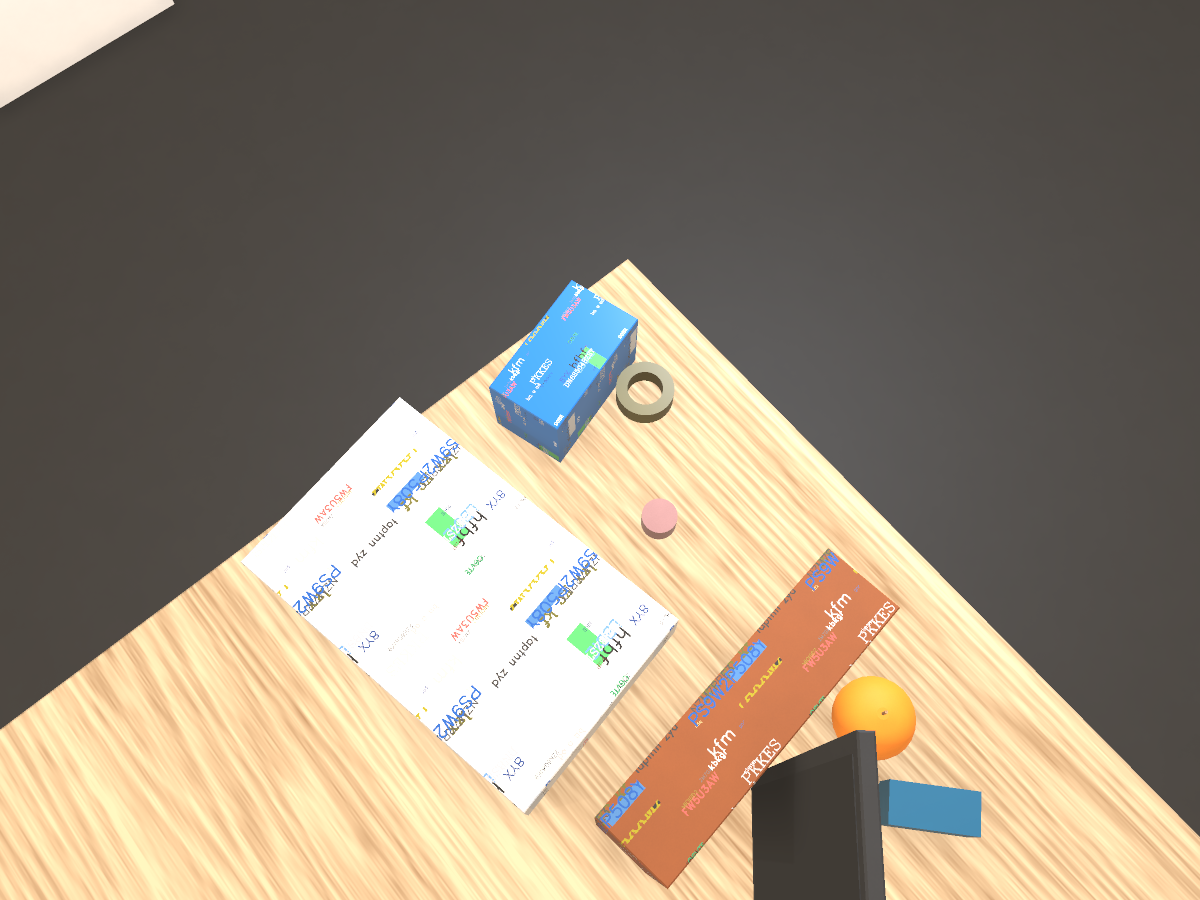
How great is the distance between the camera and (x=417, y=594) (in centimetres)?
83.0

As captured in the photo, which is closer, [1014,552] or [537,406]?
[537,406]

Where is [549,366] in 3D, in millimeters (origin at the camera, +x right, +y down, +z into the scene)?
(-42, -70, 871)

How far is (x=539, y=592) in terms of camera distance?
830 mm

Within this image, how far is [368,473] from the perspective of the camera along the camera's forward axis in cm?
86.6

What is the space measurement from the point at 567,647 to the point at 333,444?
36.81 inches

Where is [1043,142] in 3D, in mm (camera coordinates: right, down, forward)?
(788, -546, 1847)

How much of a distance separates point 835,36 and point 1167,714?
1285 millimetres

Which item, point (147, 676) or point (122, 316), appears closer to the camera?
point (147, 676)

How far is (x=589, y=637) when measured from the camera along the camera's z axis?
81.8 cm

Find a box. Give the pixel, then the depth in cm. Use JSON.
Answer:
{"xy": [564, 370], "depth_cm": 87.0}

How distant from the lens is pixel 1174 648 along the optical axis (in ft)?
5.028

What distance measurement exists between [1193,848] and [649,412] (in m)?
0.555

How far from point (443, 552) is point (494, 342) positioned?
906 millimetres

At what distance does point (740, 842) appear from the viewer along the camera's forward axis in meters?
0.816

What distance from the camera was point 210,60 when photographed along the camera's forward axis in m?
1.911

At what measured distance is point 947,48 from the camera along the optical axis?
1.921 m
